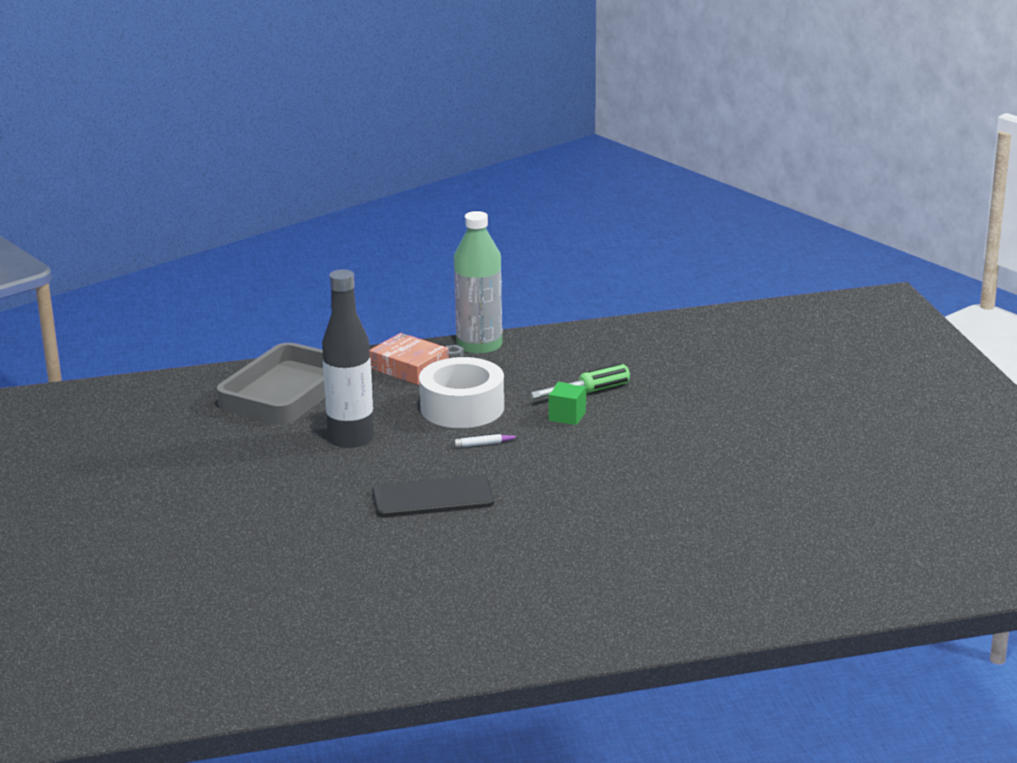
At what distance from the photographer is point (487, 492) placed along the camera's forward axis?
237.8cm

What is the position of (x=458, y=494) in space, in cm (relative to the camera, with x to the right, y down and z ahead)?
(-6.1, 13.8, 237.3)

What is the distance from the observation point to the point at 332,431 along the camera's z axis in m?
2.499

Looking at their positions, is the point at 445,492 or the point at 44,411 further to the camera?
the point at 44,411

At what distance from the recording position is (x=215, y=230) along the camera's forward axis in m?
5.287

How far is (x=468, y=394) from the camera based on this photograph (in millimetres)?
2524

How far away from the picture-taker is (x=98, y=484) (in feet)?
7.955

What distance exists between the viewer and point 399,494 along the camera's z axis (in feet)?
7.793

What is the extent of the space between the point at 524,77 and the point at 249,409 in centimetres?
339.6

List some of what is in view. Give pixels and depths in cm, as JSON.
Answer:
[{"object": "tray", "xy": [275, 385], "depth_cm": 265.6}]

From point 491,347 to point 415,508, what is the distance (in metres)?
0.455

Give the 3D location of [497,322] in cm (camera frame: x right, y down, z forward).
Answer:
(-1.5, -8.3, 273.8)

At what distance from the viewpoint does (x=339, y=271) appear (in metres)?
2.430

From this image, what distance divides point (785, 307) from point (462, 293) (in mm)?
499

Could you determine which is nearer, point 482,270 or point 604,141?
point 482,270

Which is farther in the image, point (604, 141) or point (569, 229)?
point (604, 141)

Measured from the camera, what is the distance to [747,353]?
272.9 cm

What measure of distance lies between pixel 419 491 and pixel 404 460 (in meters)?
0.095
